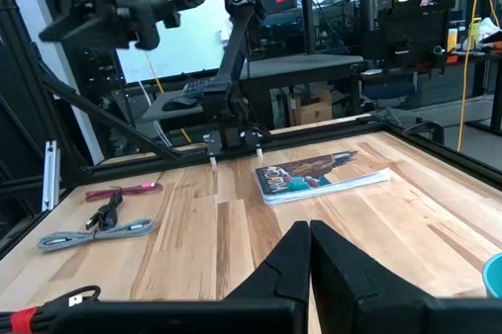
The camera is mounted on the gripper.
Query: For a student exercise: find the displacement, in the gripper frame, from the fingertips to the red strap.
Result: left: 261mm, down: 177mm, forward: 143mm
